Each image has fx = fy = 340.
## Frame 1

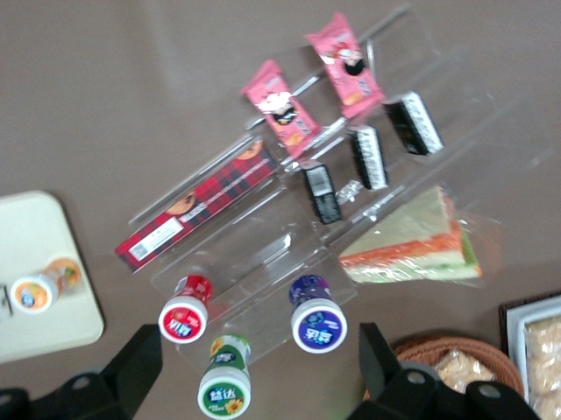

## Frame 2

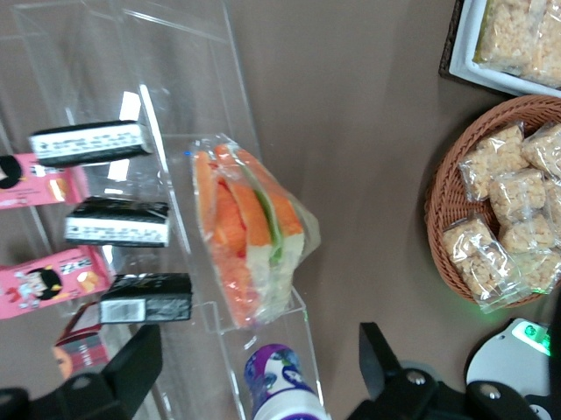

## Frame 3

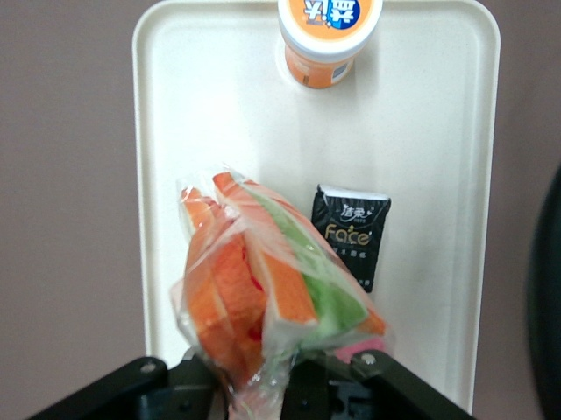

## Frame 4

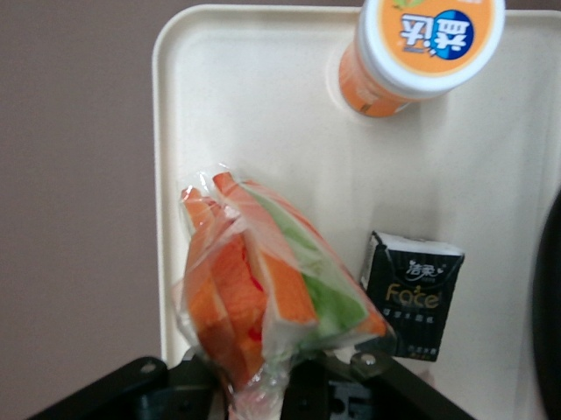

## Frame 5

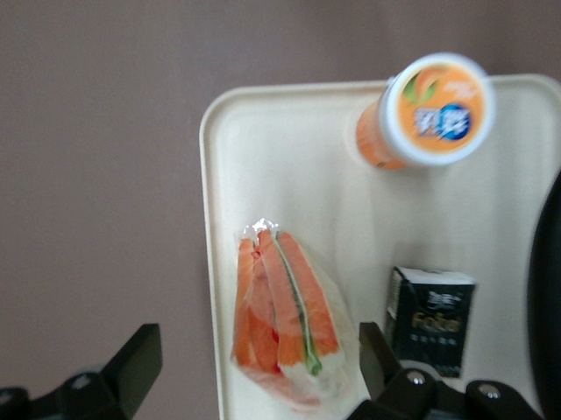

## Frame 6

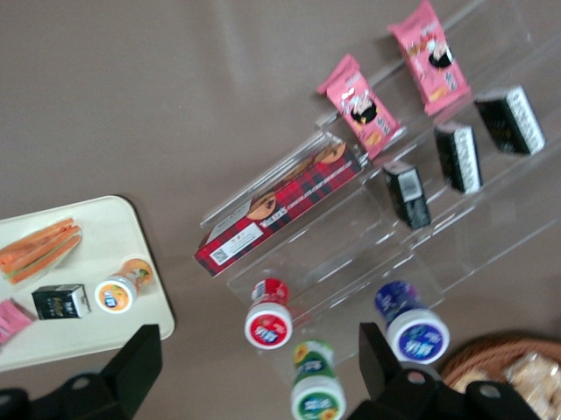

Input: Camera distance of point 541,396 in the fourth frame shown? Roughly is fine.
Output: Looks like 9 in.
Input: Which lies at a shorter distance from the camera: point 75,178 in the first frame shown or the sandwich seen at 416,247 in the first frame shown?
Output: I'd say the sandwich seen at 416,247 in the first frame shown.
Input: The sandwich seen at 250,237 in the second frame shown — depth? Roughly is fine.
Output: That's 7 in.
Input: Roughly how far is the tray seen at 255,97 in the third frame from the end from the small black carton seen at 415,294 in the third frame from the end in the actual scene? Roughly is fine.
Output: It comes to 6 in.
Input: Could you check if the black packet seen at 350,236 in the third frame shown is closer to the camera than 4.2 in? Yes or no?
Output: no
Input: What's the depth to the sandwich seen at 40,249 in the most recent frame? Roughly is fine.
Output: Its depth is about 19 in.
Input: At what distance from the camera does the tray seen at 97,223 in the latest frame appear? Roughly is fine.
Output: Roughly 21 in.
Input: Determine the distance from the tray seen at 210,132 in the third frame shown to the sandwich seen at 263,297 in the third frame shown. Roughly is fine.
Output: 8 in
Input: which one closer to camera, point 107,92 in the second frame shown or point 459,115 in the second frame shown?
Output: Closer: point 107,92 in the second frame shown
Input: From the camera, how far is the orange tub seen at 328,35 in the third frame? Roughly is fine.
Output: Around 7 in.
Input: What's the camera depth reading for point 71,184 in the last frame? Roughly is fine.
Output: I'd estimate 21 in.
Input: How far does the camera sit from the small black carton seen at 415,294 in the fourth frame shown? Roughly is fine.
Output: 8 in, roughly.
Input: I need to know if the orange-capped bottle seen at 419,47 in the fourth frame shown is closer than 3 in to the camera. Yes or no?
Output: no
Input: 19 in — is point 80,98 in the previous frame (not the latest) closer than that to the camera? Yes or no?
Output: yes
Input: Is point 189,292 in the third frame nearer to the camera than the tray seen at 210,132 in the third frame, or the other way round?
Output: Point 189,292 in the third frame is closer.
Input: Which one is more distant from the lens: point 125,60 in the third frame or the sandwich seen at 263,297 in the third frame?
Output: Point 125,60 in the third frame, it's more distant.
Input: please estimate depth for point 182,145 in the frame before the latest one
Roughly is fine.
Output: It's roughly 10 in from the lens.
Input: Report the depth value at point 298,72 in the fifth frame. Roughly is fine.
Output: Roughly 10 in from the viewpoint.
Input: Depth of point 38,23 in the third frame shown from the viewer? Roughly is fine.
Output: Its depth is about 10 in.
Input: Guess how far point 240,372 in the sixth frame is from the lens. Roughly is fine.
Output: Looks like 24 in.
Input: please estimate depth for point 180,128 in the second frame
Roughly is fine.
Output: 15 in.
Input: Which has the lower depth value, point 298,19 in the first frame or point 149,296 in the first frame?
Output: Point 298,19 in the first frame.
